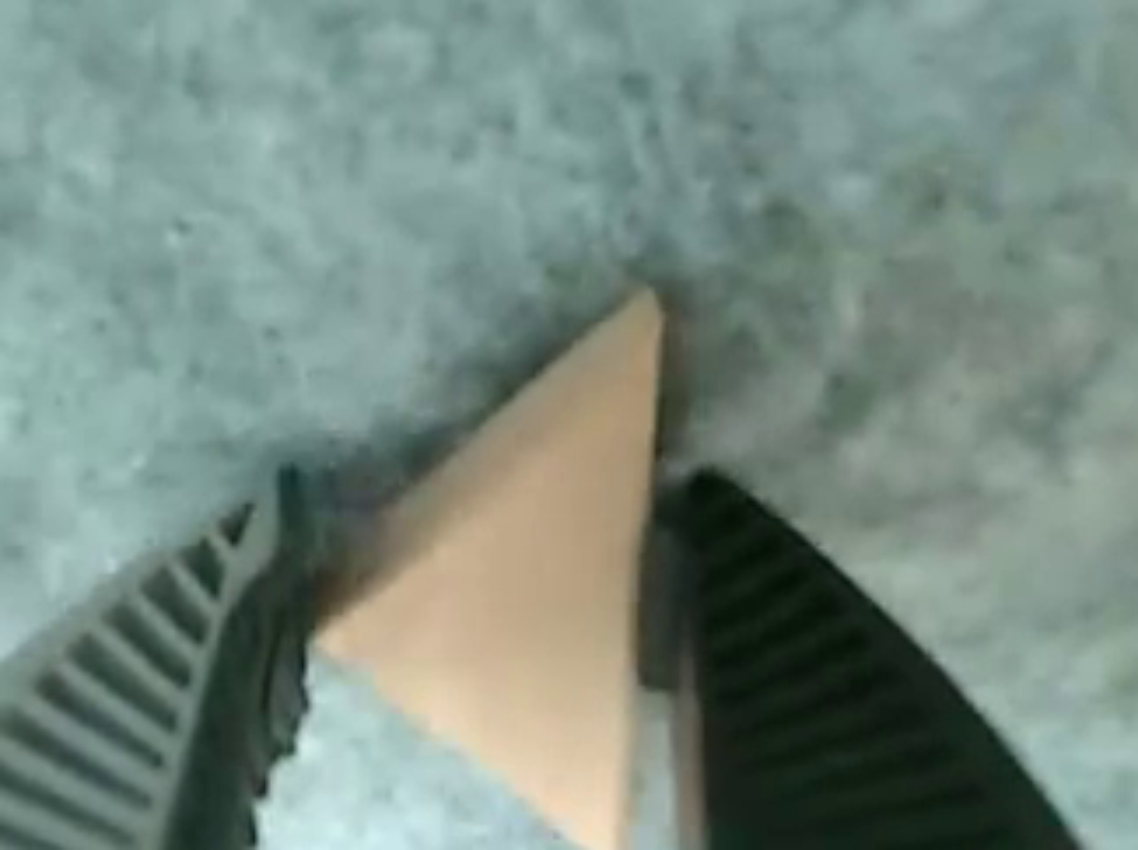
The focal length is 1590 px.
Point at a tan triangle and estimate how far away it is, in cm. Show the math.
Pixel: (484, 617)
Opposite edges: (364, 560), (636, 579)
Span in the image = √((636 - 364)² + (579 - 560)²) = 273 px
True span ≈ 1.9 cm
Distance from the camera = focal length × true span / span in the image = 1590 × 1.9 / 273 = 11.1 cm
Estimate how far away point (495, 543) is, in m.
0.104
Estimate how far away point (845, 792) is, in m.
0.089
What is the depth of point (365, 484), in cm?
11.3
